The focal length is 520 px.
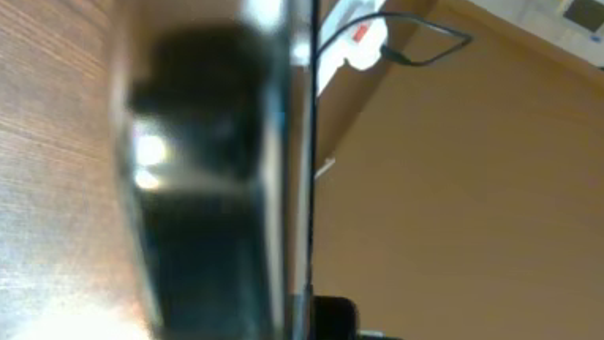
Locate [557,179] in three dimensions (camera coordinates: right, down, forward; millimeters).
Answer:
(416, 16, 847)

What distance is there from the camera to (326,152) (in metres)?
0.881

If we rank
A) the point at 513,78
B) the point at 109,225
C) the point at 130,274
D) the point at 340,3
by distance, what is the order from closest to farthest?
the point at 109,225 → the point at 130,274 → the point at 340,3 → the point at 513,78

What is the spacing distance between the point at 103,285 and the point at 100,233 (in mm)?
81

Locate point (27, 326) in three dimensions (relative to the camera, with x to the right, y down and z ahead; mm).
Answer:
(-211, 120, 380)

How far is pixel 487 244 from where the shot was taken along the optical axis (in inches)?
33.19

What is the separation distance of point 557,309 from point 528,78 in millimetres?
386

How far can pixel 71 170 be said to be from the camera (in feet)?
1.054

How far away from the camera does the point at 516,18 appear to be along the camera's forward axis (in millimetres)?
855

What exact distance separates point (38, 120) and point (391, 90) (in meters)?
0.734

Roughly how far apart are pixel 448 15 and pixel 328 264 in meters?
0.496

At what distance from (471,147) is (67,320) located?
688 millimetres

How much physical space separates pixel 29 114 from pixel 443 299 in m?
0.725

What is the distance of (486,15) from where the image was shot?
908mm

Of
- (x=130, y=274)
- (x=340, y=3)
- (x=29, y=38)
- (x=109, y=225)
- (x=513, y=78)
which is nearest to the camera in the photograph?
(x=29, y=38)

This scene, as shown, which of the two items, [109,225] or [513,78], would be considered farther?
[513,78]

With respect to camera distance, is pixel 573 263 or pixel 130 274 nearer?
pixel 130 274

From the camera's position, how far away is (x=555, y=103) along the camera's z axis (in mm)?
878

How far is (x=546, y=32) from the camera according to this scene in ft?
2.750

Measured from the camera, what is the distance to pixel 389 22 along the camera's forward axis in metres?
0.734

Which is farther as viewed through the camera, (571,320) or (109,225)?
(571,320)

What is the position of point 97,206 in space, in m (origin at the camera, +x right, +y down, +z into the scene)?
(-0.150, 0.027, 0.369)

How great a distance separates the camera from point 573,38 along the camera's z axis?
809 mm
